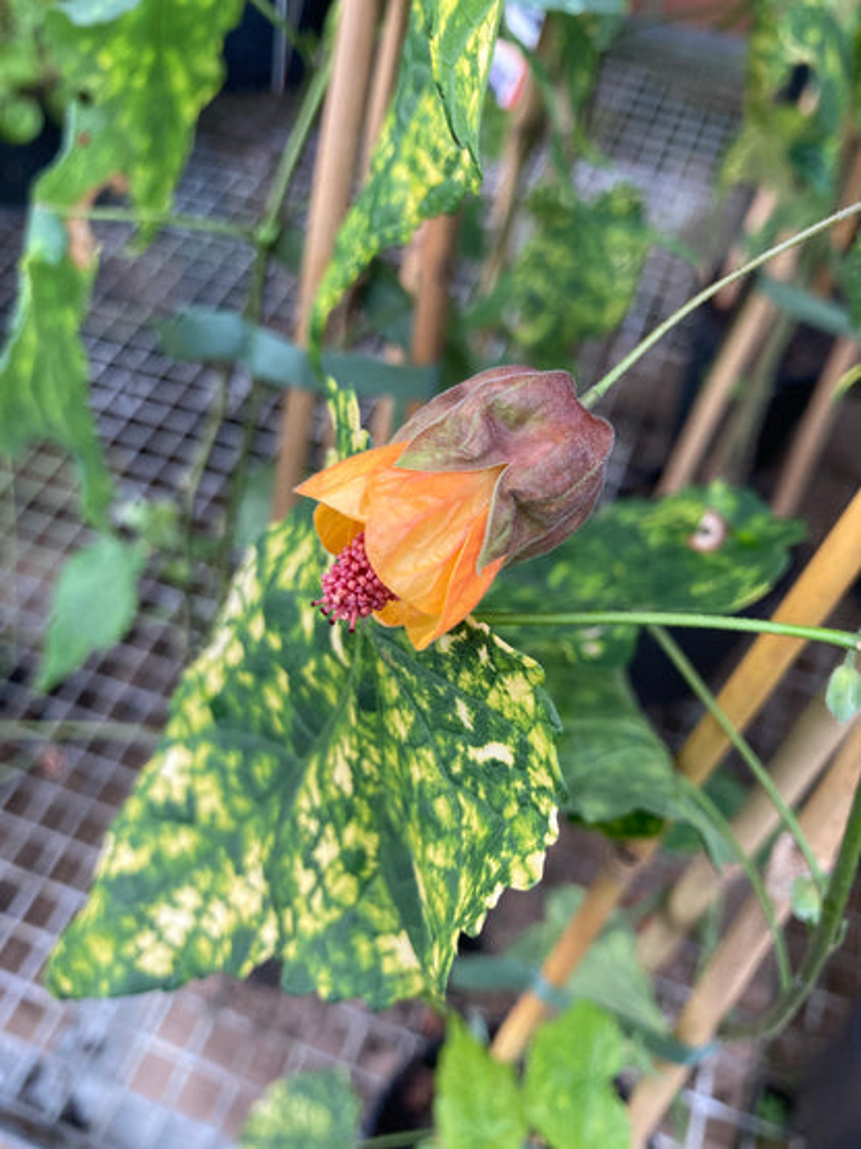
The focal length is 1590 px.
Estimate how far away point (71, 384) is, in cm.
34.6
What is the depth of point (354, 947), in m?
0.254
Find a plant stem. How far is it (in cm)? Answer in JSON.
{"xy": [737, 744], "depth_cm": 26.4}
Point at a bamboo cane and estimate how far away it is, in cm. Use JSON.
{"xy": [746, 831], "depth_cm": 28.6}
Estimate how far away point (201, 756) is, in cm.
27.4
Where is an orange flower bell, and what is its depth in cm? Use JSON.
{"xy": [458, 499], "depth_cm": 20.4}
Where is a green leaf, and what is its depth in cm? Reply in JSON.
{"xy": [321, 804], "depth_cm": 25.4}
